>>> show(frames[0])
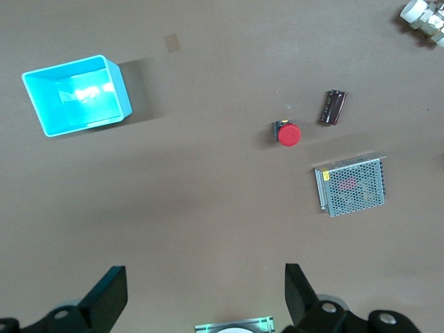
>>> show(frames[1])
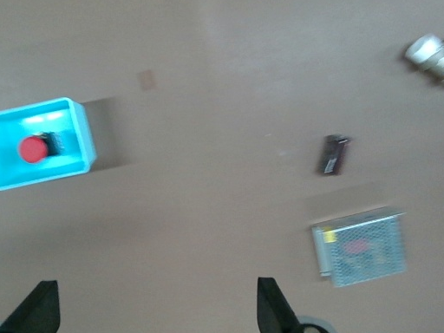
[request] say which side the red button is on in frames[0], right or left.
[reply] Right
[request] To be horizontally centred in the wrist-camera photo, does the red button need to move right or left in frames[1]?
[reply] Right
